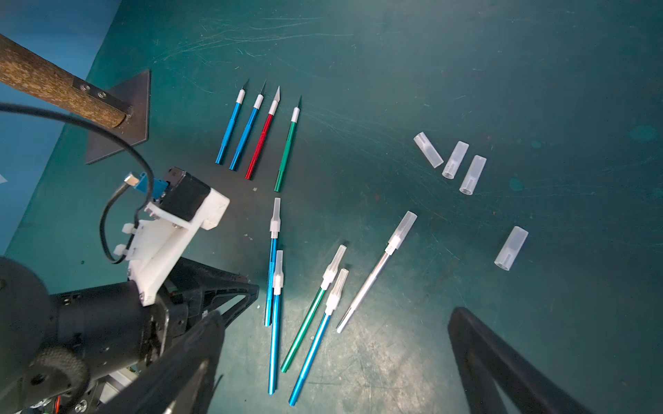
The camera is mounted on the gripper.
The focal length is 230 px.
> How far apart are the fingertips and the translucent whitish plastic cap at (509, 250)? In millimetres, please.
Approximately 220 millimeters
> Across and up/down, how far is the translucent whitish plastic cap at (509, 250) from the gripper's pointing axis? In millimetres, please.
174 millimeters right, then 61 millimeters down
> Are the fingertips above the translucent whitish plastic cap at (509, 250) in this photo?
No
